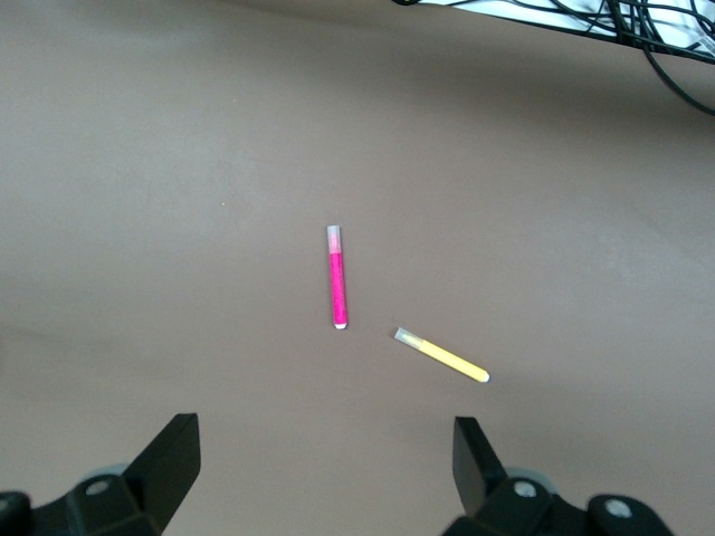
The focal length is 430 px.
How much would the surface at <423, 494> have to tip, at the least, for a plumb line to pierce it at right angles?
0°
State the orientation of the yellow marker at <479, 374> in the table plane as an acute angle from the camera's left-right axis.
27°
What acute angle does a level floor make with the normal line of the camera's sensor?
88°
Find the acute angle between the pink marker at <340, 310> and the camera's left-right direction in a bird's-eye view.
85°
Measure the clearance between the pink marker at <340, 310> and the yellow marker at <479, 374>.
63 mm
